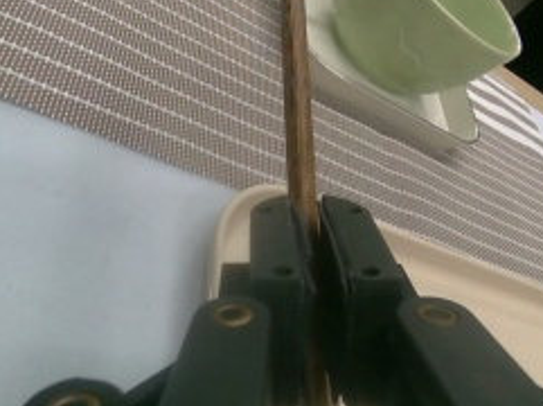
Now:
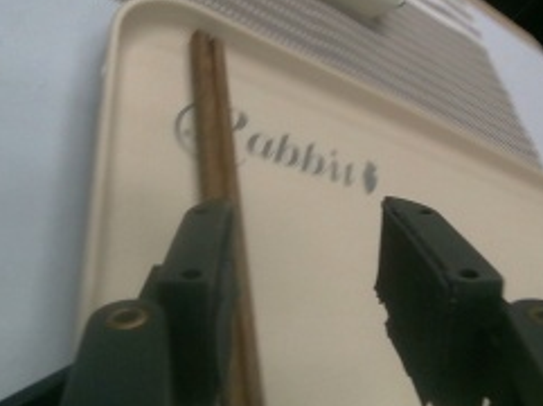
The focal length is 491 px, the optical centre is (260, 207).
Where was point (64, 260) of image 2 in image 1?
out of view
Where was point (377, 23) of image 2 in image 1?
[450, 154]
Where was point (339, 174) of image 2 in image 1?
hidden
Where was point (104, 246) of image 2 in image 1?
out of view
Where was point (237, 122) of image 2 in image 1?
hidden
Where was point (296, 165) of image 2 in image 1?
hidden
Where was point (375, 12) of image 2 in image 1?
[448, 144]
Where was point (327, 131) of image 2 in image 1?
hidden
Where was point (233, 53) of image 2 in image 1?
hidden
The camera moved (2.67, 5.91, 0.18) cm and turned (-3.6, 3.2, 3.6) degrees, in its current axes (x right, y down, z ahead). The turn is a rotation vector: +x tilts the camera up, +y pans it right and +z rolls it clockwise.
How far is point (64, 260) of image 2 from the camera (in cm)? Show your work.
Match in image 1: out of view, so can't triangulate
Depth ≈ 12.8 cm
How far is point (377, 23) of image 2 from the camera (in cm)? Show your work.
Match in image 1: (450, 154)
Lens distortion: small
Without the rotation = (450, 154) rotated by (3.6, -3.2, -3.6) degrees = (416, 113)
Parallax in y = 113 - 23 = 90 px
Pixels from centre = 113 - 207 = -94 px
Depth = (focal length * move down - pixels from centre * move ahead) / parallax = (491 * 5.91 - (-94) * 0.18) / 90 = (2901.81 - (-16.92)) / 90 = 2918.73 / 90 = 32.4 cm
